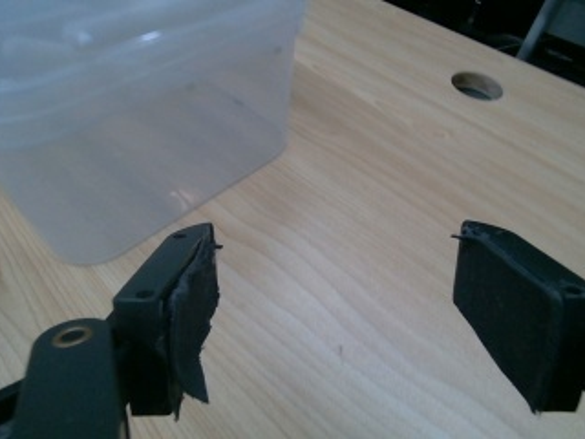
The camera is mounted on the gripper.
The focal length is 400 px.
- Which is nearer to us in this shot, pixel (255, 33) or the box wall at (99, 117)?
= box wall at (99, 117)
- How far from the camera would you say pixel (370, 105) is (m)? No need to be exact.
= 0.34
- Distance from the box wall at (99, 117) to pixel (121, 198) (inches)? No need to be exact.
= 2
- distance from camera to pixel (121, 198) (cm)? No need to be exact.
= 21
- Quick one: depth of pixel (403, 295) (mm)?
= 224
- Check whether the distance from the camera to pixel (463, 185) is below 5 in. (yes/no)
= no
